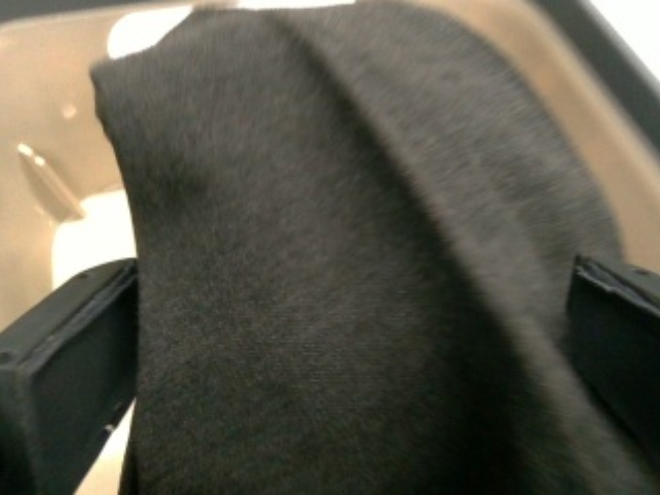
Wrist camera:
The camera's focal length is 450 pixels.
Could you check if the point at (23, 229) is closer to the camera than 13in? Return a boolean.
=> true
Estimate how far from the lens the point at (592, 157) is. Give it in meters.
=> 0.139m, roughly.
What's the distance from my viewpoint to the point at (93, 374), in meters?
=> About 0.067m from the camera.
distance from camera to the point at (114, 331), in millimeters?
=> 73mm.
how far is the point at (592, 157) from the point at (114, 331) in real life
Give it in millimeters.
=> Estimated: 139mm.
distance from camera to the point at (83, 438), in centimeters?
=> Approximately 6.4cm.
